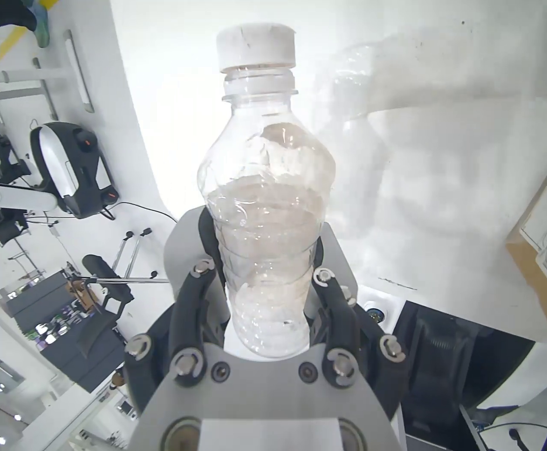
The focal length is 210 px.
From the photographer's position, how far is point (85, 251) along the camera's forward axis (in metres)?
2.691

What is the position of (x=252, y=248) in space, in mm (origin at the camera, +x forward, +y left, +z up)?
(98, 10, -11)

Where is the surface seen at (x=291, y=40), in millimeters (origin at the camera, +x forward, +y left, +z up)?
(78, -7, 72)

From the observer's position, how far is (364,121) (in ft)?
0.524

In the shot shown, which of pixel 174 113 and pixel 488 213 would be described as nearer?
pixel 488 213

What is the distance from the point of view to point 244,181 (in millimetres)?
86

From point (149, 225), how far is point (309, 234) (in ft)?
5.854

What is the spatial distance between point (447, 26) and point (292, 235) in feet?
0.527

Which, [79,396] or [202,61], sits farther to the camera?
[79,396]

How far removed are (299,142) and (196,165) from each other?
21.0 cm

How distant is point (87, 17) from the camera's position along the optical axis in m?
0.934

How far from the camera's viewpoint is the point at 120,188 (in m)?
1.532

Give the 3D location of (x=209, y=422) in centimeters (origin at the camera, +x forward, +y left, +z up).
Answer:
(4.7, 1.6, -4.8)

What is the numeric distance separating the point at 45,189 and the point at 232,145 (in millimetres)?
2034

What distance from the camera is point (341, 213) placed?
205mm

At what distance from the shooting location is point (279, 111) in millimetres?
88

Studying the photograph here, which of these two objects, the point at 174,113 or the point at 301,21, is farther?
the point at 174,113

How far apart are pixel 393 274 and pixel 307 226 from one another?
15.9 cm

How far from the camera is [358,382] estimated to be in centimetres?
5.6

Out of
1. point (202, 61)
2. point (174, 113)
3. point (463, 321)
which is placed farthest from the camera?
point (463, 321)

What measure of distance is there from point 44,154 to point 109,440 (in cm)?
661.1

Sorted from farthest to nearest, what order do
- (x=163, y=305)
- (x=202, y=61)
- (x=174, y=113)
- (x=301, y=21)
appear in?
(x=163, y=305) > (x=174, y=113) > (x=202, y=61) > (x=301, y=21)

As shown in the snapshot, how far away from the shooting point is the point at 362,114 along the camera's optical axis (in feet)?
0.518
